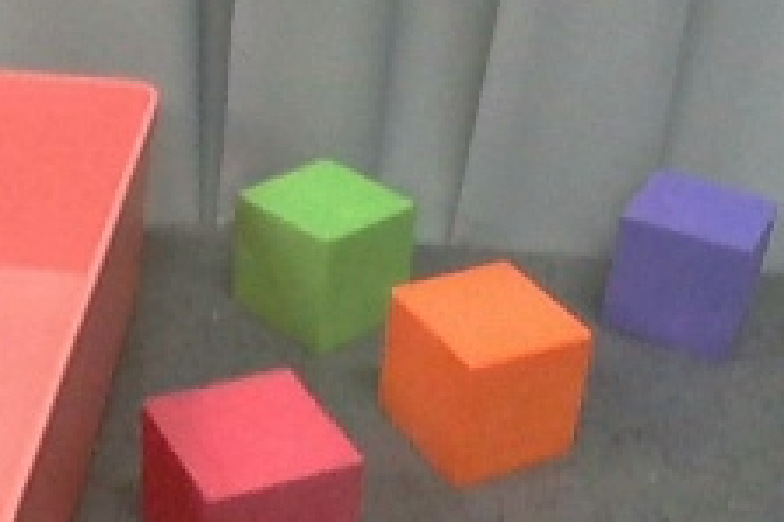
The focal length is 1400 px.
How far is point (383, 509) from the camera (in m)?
0.553
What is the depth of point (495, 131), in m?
0.704
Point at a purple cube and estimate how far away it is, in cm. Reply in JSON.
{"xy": [691, 236], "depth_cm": 63.8}
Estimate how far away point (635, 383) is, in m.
0.640
